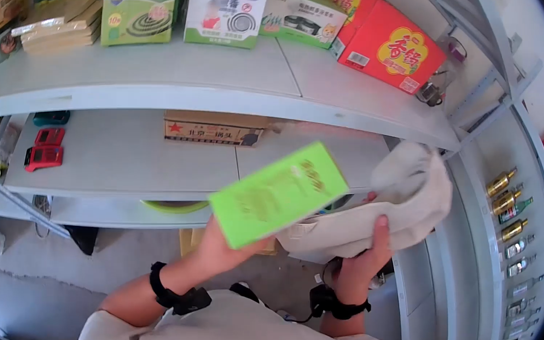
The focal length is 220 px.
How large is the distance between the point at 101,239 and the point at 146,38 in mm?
1343

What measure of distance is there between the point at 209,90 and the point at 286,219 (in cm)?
26.0

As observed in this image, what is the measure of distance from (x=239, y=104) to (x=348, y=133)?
693 millimetres

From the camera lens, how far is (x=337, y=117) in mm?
434

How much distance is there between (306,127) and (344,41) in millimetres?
468

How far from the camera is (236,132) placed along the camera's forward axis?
70.6cm

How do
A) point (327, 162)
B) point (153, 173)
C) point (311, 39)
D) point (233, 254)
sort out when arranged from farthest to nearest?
1. point (153, 173)
2. point (311, 39)
3. point (233, 254)
4. point (327, 162)

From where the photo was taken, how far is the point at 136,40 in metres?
0.281

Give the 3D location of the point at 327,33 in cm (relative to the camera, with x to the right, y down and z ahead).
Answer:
(15.3, -34.4, 47.7)

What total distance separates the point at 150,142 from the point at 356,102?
0.663 meters

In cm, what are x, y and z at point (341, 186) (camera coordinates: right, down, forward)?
(6.6, 1.6, 20.3)

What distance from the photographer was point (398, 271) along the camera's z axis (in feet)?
3.764

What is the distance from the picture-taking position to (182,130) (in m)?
0.643

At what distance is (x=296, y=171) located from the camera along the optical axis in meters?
0.201

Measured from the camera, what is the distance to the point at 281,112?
388mm

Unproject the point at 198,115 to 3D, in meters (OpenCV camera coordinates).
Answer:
(-0.214, -0.161, 0.613)

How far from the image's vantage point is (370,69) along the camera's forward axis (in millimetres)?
549

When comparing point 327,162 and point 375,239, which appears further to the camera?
point 375,239

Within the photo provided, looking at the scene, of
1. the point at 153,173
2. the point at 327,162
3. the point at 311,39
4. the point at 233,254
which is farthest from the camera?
the point at 153,173

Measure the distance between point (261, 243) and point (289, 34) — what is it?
458 millimetres

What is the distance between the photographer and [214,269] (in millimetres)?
283

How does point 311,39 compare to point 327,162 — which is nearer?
point 327,162
